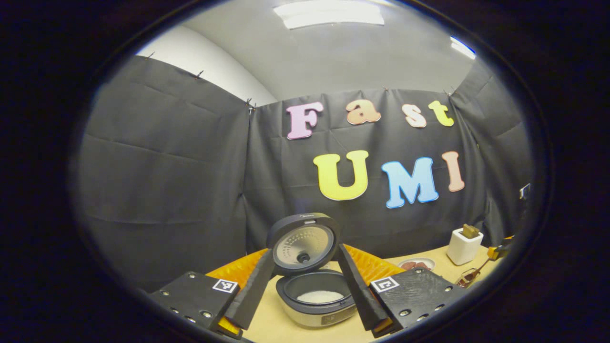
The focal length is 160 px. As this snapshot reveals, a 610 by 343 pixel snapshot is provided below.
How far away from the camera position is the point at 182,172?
2.047 ft

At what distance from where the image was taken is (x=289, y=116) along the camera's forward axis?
3.792 feet

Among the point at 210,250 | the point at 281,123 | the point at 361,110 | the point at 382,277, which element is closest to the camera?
the point at 382,277

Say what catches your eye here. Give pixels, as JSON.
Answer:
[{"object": "rice cooker", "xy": [318, 310]}]

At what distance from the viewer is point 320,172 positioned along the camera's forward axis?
0.946m

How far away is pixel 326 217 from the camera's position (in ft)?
1.344

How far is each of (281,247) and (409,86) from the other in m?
3.471

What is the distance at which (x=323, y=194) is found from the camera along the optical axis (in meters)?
0.911

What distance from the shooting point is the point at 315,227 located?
418mm

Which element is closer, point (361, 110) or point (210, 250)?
point (210, 250)

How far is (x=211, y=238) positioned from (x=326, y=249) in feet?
2.227

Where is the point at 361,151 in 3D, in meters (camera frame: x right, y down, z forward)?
(0.346, -0.160, 0.896)

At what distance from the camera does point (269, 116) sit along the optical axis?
1.210 meters

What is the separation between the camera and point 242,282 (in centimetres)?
7.6

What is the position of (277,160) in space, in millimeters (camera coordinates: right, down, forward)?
(-202, -105, 1063)

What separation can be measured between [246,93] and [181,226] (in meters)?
2.392

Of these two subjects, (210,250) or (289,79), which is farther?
(289,79)

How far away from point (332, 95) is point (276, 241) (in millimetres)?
1256
